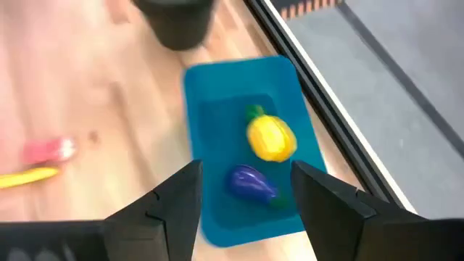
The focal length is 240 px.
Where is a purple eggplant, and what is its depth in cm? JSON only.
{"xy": [249, 185], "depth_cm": 26.0}
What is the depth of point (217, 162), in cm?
28.7
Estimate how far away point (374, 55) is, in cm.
143.1
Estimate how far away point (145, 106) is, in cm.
30.8
